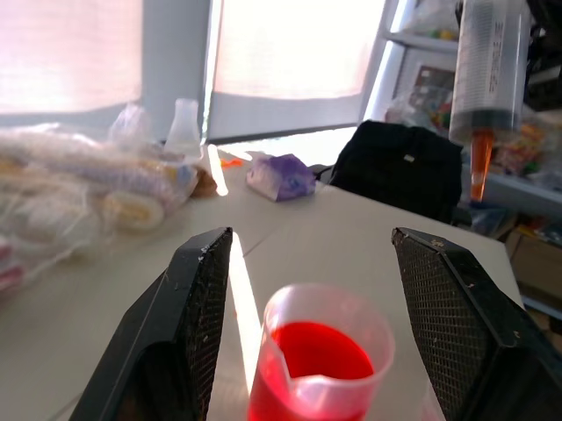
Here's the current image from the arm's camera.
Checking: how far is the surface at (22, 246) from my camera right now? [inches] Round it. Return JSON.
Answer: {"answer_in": 14}
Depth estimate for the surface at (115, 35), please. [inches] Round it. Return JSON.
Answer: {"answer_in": 32}
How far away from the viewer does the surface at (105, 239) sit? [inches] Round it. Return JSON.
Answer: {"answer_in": 16}
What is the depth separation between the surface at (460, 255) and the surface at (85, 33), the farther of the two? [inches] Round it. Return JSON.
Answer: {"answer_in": 26}
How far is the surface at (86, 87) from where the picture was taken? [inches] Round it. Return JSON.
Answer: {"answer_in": 31}
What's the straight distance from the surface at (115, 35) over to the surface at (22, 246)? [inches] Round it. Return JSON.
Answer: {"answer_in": 26}
